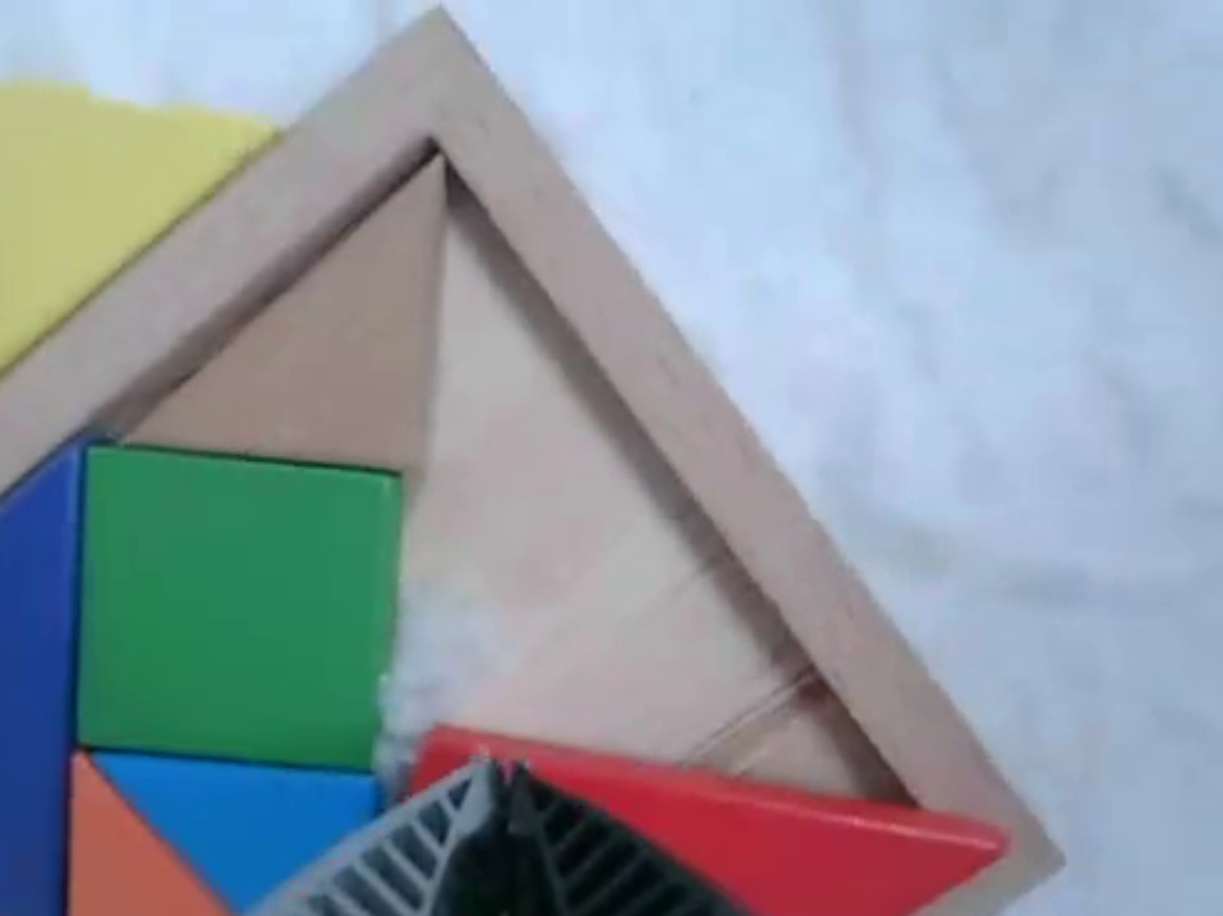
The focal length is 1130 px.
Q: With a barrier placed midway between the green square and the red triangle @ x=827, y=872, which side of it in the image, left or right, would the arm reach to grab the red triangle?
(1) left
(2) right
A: 2
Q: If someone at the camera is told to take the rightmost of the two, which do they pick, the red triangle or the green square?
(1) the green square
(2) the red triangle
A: 2
